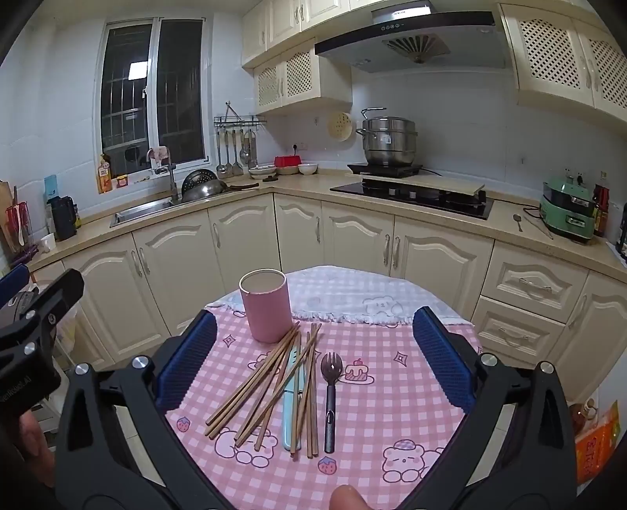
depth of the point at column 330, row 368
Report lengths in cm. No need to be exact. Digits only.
33
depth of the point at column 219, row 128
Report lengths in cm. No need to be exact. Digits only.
162
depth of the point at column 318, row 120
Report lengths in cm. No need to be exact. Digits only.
174
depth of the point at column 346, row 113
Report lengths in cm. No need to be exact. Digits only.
152
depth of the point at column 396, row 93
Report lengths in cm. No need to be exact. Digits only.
124
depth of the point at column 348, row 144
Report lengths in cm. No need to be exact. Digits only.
164
